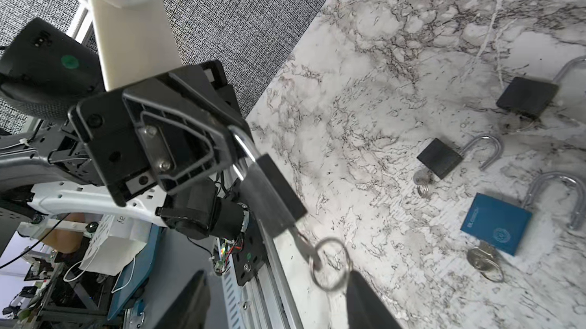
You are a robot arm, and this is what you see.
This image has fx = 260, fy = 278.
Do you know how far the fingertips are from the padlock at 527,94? 27.2 cm.
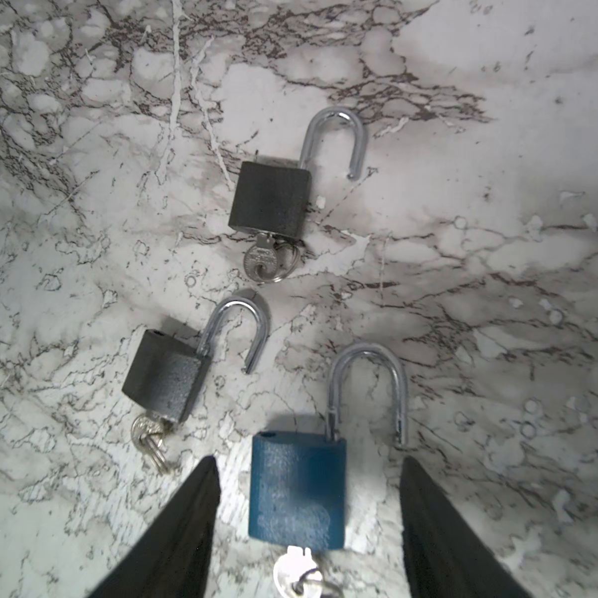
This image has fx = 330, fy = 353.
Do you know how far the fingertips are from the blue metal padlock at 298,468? 3.4 cm.
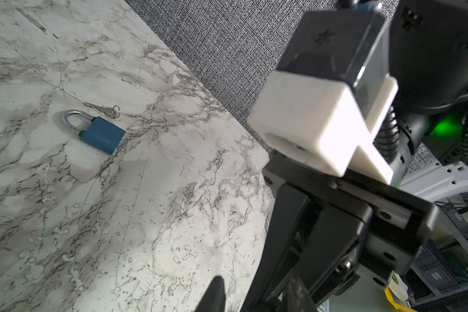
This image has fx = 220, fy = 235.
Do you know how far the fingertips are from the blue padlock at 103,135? 30.0 cm.
